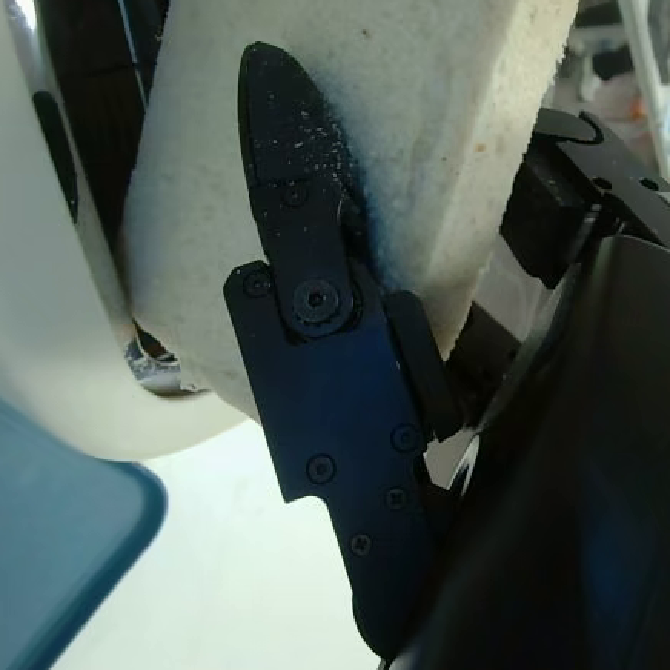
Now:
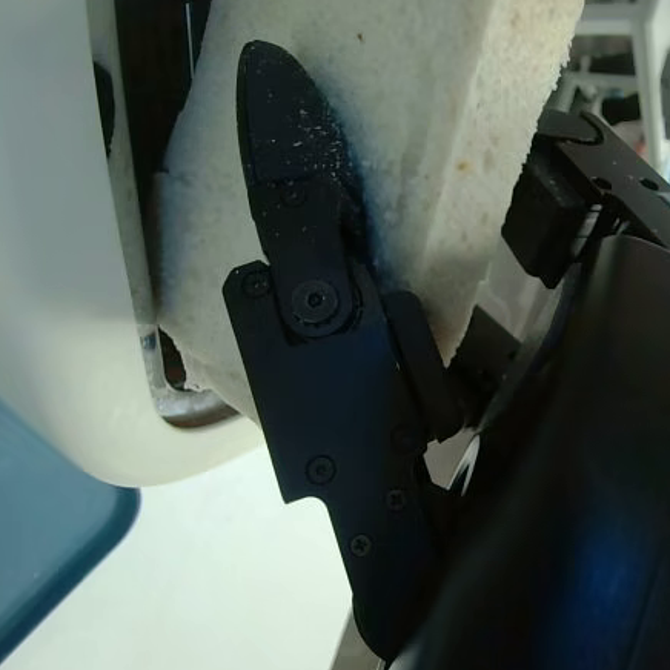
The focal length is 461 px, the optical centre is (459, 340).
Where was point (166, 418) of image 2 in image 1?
[149, 388]
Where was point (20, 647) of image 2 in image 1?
[70, 647]
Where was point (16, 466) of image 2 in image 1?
[39, 471]
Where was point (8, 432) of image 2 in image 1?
[26, 439]
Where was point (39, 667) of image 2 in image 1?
[91, 665]
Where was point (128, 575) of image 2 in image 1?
[167, 569]
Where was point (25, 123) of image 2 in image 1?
out of view
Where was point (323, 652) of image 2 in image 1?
hidden
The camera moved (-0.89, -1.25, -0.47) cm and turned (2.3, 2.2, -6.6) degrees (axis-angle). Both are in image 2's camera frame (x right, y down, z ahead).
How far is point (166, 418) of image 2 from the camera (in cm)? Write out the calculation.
Match in image 1: (149, 388)
Lens distortion: small
With the camera's turn undone = (149, 388) rotated by (-2.3, -2.2, 6.6) degrees = (117, 370)
Shift in x = 117 - 166 = -49 px
Pixels from centre = 117 - 459 = -342 px
Depth = (focal length * move right - pixels from centre * move ahead) / shift = (461 * (-0.89) - (-342) * (-0.47)) / (-49) = (-410.29 - 160.74) / (-49) = -571.03 / (-49) = 11.7 cm
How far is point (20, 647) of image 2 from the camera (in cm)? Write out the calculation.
Match in image 1: (70, 647)
Lens distortion: too large to triangulate
Depth by eye: about 25.9 cm
